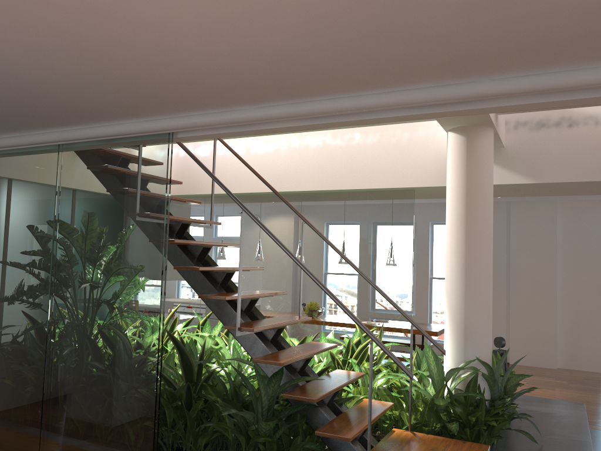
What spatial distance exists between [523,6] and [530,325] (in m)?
7.82

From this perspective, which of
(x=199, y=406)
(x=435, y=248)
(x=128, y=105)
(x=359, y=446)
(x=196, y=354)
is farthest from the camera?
(x=435, y=248)

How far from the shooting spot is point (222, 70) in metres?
2.14

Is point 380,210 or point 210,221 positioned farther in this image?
point 380,210

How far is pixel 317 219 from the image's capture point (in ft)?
17.3

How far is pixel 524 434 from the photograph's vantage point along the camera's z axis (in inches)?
136

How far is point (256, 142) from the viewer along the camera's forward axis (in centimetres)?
548

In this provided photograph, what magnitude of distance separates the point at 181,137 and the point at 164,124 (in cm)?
19

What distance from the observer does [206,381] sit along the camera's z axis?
3.46 meters

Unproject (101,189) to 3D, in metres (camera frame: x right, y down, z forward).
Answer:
(-1.22, -0.22, 3.20)

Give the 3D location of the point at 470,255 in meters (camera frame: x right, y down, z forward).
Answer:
(1.19, 0.21, 3.65)

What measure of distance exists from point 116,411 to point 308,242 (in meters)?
2.70

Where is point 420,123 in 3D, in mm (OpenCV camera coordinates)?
(1086, -922, 4711)

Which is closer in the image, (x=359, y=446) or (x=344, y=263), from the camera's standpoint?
(x=359, y=446)

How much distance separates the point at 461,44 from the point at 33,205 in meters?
2.92

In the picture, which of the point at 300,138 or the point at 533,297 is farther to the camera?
the point at 533,297

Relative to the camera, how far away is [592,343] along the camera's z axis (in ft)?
26.5

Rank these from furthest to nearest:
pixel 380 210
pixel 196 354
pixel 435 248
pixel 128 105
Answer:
pixel 435 248
pixel 380 210
pixel 196 354
pixel 128 105

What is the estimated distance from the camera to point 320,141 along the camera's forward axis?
203 inches

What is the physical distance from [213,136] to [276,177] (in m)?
2.36

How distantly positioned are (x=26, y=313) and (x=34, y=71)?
72.9 inches

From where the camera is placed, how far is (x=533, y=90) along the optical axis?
206 centimetres

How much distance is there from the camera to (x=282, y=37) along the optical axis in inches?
71.2
